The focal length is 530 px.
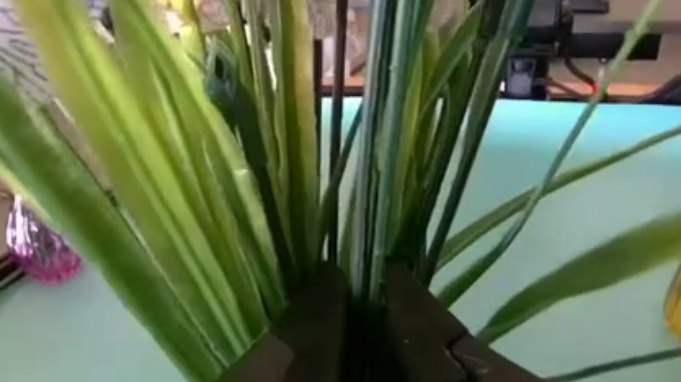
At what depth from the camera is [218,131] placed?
0.316 feet

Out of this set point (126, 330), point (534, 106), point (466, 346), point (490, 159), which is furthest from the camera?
point (534, 106)

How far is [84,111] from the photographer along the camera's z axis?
0.278 ft

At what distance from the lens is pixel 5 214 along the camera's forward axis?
2.35m

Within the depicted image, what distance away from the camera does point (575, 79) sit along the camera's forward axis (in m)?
0.67

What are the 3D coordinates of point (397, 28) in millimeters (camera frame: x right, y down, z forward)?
(9, -27, 90)

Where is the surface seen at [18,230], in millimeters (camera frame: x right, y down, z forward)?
(-259, 32, 406)

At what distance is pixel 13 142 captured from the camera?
0.08m

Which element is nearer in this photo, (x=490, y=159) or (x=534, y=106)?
(x=490, y=159)

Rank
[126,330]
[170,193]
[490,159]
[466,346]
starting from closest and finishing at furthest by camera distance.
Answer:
[466,346] → [170,193] → [126,330] → [490,159]

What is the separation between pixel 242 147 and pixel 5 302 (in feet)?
1.35

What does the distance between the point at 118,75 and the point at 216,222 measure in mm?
31

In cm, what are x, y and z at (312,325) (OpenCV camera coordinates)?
(-0.4, 1.9, 7.6)

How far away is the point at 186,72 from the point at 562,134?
22.51 inches

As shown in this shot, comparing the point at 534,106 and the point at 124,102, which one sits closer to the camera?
the point at 124,102

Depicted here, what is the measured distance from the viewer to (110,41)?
85mm

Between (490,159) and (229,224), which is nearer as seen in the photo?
(229,224)

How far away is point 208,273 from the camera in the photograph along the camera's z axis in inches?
3.81

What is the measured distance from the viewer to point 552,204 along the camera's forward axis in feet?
1.58

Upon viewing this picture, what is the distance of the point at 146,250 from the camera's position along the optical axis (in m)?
0.09

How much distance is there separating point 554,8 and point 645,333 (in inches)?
15.10

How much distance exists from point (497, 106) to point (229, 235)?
61.7cm

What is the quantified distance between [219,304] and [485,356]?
0.166ft
